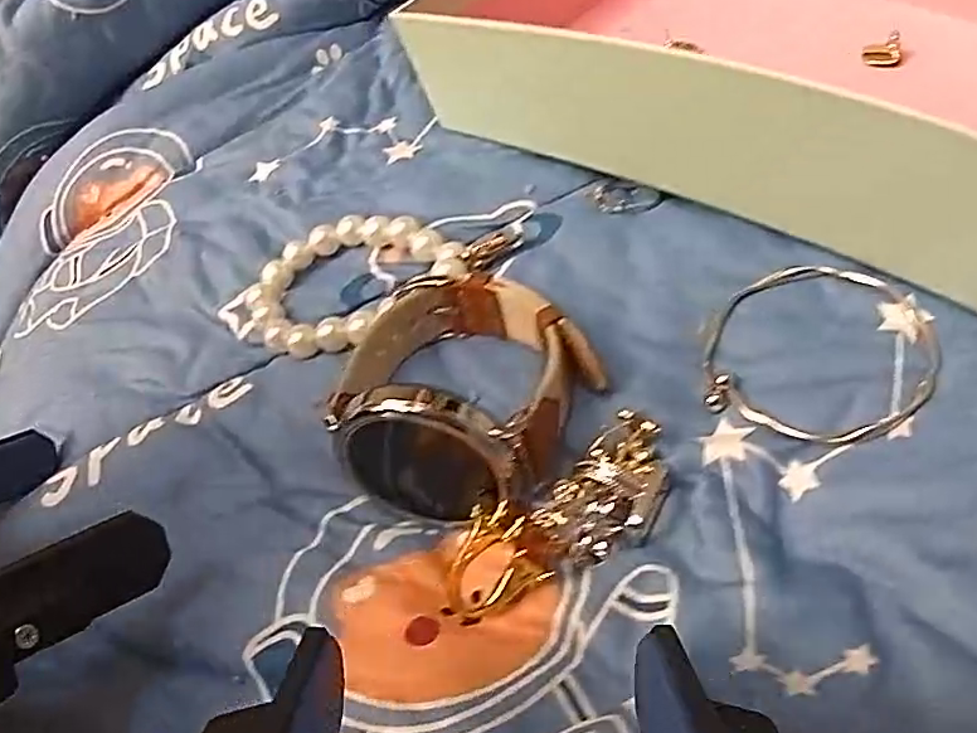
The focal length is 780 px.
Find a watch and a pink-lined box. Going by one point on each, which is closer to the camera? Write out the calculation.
Watch: at (427, 452), depth ≈ 15.8 cm
Pink-lined box: at (679, 32), depth ≈ 25.7 cm
Comparison: 15.8 < 25.7
Answer: watch
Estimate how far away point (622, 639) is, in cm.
14.0
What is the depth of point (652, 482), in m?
0.16
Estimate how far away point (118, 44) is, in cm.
30.7
